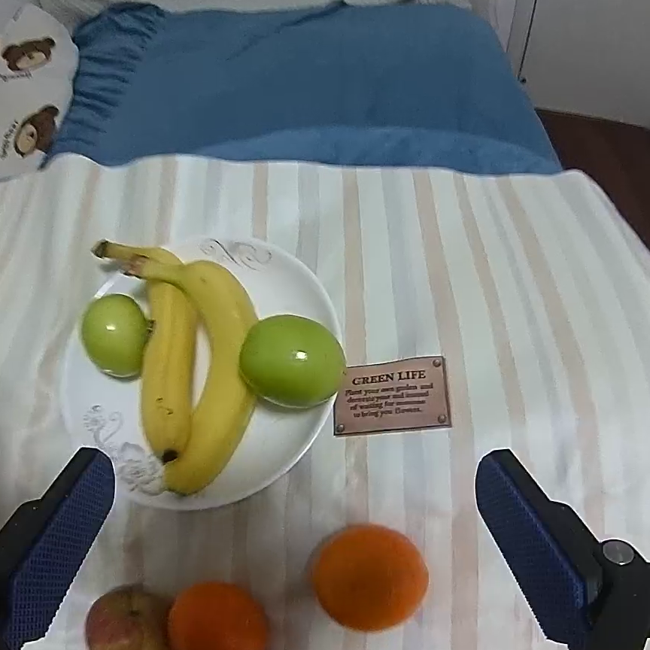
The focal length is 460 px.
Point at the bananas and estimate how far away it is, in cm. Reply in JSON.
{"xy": [183, 369], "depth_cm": 28.4}
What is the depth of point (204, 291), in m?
0.302
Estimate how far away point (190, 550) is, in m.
0.263
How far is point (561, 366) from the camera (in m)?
0.262
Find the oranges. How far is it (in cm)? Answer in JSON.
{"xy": [369, 577], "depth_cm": 20.8}
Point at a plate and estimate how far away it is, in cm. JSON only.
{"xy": [296, 451], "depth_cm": 27.1}
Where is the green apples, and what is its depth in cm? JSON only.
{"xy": [293, 361], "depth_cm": 25.7}
